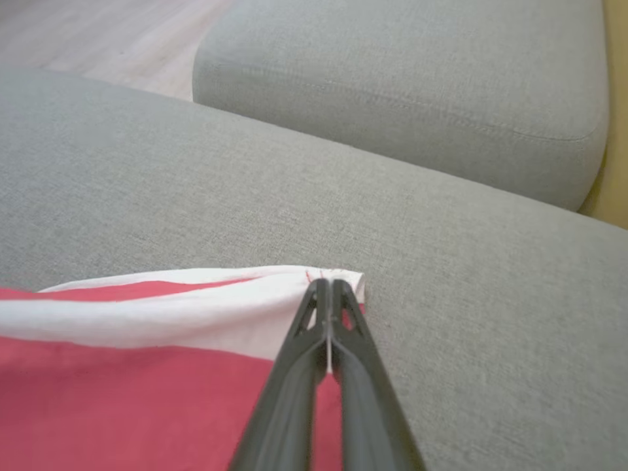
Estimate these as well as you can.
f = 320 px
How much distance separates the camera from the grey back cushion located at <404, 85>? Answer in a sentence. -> Along the camera's viewing axis, the grey back cushion located at <404, 85> is 353 millimetres out.
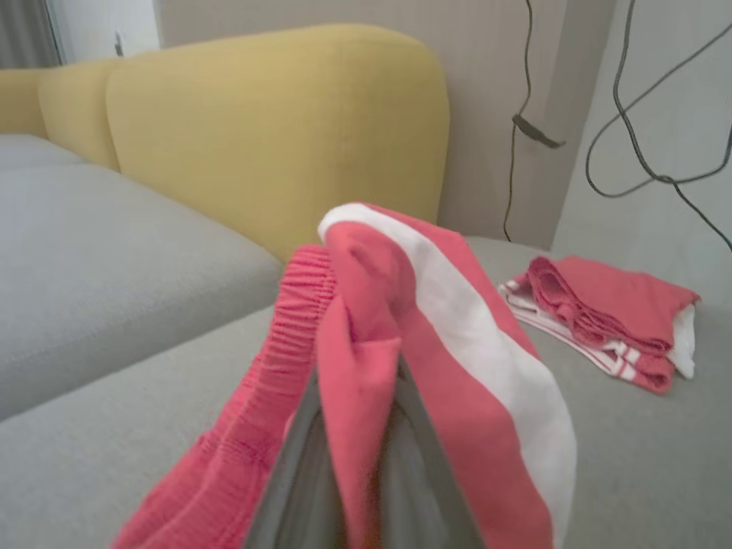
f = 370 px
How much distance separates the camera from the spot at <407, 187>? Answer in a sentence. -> Along the camera's viewing axis, the spot at <407, 187> is 663 millimetres out.
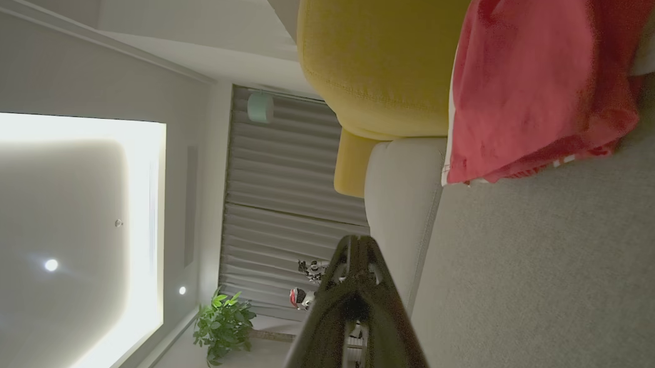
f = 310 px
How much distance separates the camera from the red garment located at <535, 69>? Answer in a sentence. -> Along the camera's viewing axis, the red garment located at <535, 69> is 164 millimetres out.
